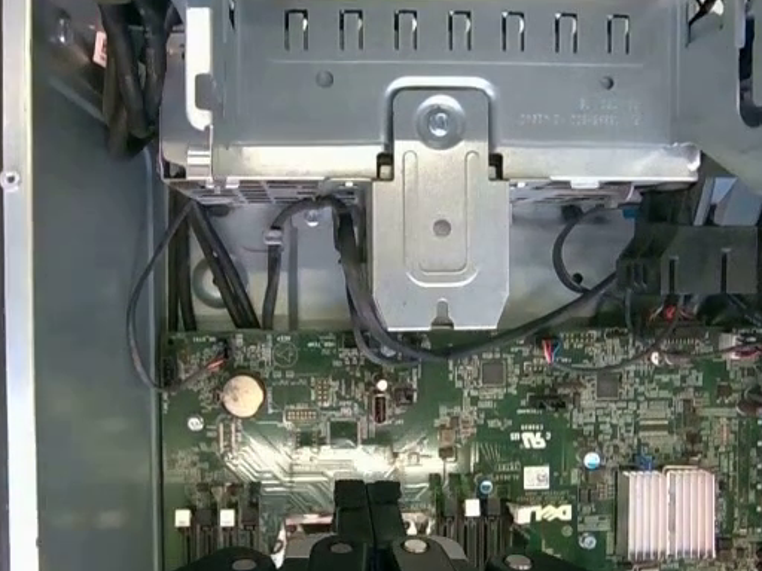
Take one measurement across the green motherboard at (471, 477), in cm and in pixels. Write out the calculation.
Physical size ≈ 29.9 cm
Opposite edges: (164, 480), (759, 476)
Size in the image = √((759 − 164)² + (480 − 476)²) = 595 px
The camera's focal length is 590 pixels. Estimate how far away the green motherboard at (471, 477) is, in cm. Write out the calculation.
Distance from the camera = focal length × physical size ÷ size in the image = 590 × 29.9 ÷ 595 = 29.6 cm
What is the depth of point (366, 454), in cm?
29.0
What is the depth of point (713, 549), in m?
0.292
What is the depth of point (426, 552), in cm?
11.1
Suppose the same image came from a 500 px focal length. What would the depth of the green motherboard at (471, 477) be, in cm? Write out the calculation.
Distance from the camera = focal length × physical size ÷ size in the image = 500 × 29.9 ÷ 595 = 25.1 cm
